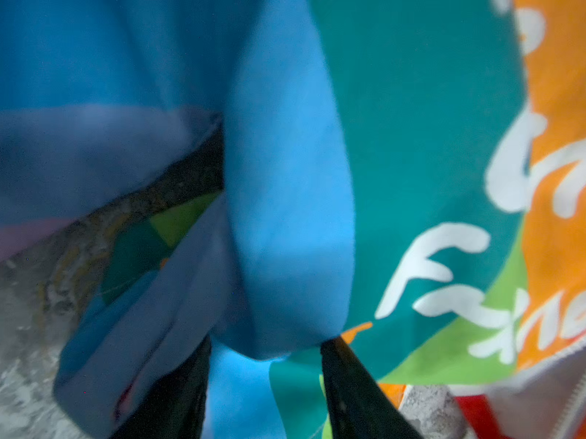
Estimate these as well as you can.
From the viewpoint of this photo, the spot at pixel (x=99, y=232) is 4.1 inches away.
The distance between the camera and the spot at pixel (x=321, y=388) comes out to 4.7 inches.
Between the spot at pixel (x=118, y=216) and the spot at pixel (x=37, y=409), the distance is 3.3 inches.
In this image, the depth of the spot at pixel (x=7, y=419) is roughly 3.7 inches.
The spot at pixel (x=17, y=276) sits 3.6 inches from the camera.
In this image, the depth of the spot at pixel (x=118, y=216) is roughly 4.2 inches.
